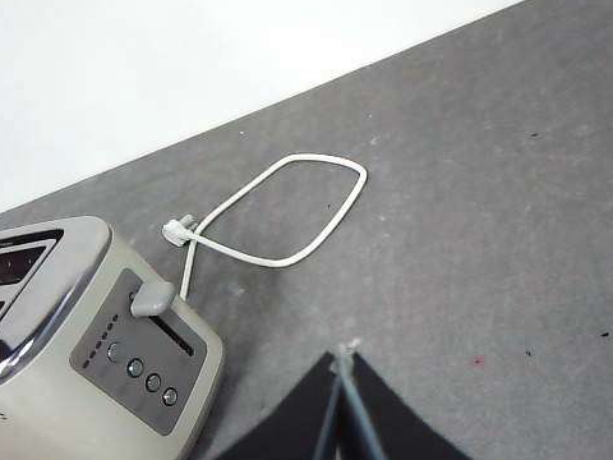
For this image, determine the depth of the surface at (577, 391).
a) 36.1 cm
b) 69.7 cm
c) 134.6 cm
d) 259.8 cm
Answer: a
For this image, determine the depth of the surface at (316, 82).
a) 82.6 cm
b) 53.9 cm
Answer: a
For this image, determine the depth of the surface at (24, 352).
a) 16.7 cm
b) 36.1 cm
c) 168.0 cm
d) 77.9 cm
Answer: b
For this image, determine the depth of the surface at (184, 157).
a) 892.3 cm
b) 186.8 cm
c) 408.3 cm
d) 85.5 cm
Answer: d
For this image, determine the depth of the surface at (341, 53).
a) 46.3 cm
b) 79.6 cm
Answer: b
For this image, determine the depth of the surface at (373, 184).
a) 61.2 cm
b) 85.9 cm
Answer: a
